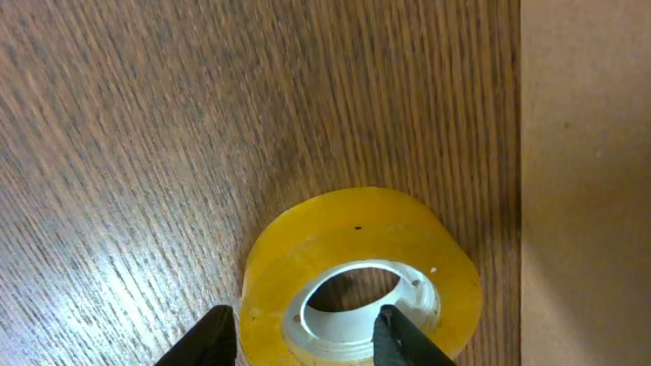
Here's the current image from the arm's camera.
depth of the spot at (362,7): 82 millimetres
point-to-point distance the spot at (310,184)–the spot at (194,245): 34 millimetres
the spot at (172,151) depth: 88 millimetres
measured depth of the spot at (194,245): 97 millimetres
measured depth of the spot at (174,214): 93 millimetres
distance from camera to the spot at (371,334): 102 millimetres
the spot at (186,126) depth estimate: 86 millimetres
depth reading for the spot at (310,184): 94 millimetres
